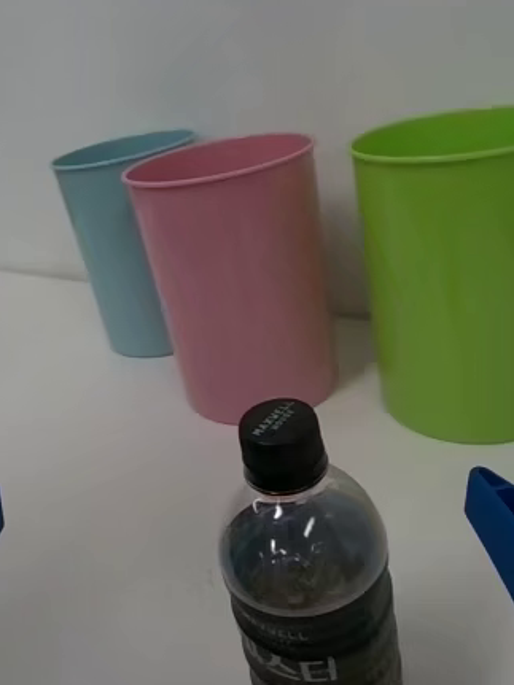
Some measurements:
Question: What is the Euclidean distance between point (218, 180) and the PET bottle @ (314, 596)? (Unit: mm) Leave out the unit.
Answer: 301

Question: Need depth of the PET bottle @ (314, 596) from the camera. (Unit: mm) Leave out the unit.
Answer: 231

Question: How far off is point (264, 326) from whoever took this picture? (Unit: mm) Leave out the unit.
Answer: 506

Question: Out of point (77, 299) and point (218, 180), which is closer in?
Answer: point (218, 180)

Question: For this image, is the camera closer to point (109, 185) or not, when compared with point (261, 239)? Return a boolean.
Answer: false

Question: Less than 1000 mm between the lens and point (158, 11)? Return a boolean.
Answer: true

Question: Is point (107, 135) less than 410 mm from the camera? Return a boolean.
Answer: false

